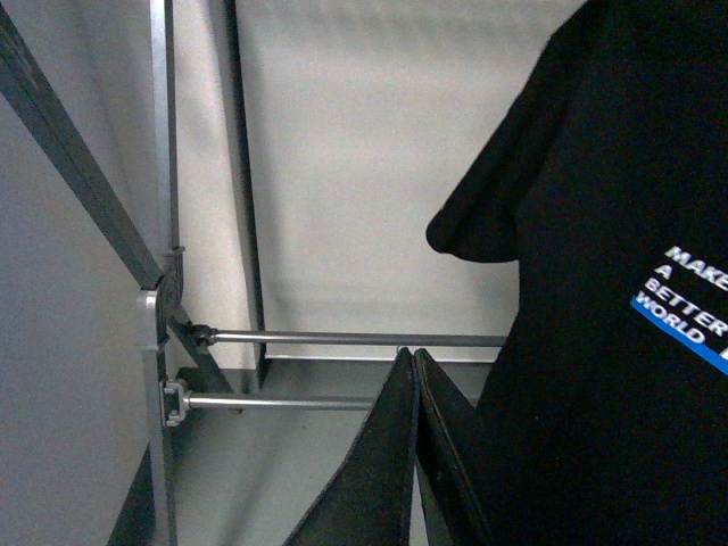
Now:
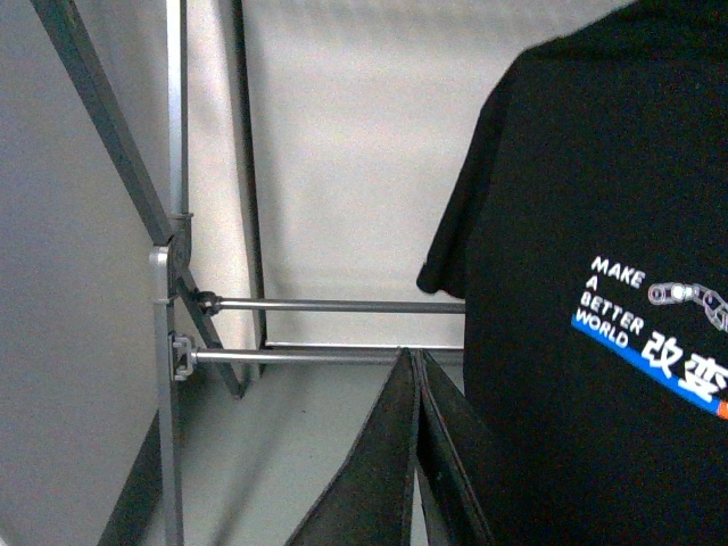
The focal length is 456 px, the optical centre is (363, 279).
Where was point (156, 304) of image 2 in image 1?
[145, 351]
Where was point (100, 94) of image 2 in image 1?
[68, 149]
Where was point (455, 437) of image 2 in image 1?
on the gripper
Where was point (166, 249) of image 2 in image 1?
[155, 293]
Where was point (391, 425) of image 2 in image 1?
on the gripper
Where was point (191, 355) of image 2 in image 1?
[184, 401]
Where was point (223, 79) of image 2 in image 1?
[216, 93]
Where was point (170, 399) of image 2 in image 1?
[162, 445]
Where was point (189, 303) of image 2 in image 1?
[182, 336]
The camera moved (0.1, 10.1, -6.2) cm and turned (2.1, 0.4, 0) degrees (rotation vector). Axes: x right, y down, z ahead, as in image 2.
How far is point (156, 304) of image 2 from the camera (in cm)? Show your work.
Match in image 1: (145, 351)
Lens distortion: small
With the camera's turn undone = (145, 351) rotated by (-2.1, -0.4, 0) degrees = (140, 369)
Disparity in y = 369 − 304 = 65 px
Pixels from centre = 369 − 279 = 90 px
Depth = (focal length × move down − pixels from centre × move ahead) / disparity = (456 × 10.1 − 90 × (-6.2)) / 65 = (4605.6 − (-558)) / 65 = 5163.6 / 65 = 79.4 cm
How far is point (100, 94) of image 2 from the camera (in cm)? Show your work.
Match in image 1: (68, 149)
Lens distortion: small
With the camera's turn undone = (68, 149) rotated by (-2.1, -0.4, 0) degrees = (66, 166)
Disparity in y = 166 − 94 = 72 px
Pixels from centre = 166 − 279 = -113 px
Depth = (focal length × move down − pixels from centre × move ahead) / disparity = (456 × 10.1 − (-113) × (-6.2)) / 72 = (4605.6 − 700.6) / 72 = 3905 / 72 = 54.2 cm
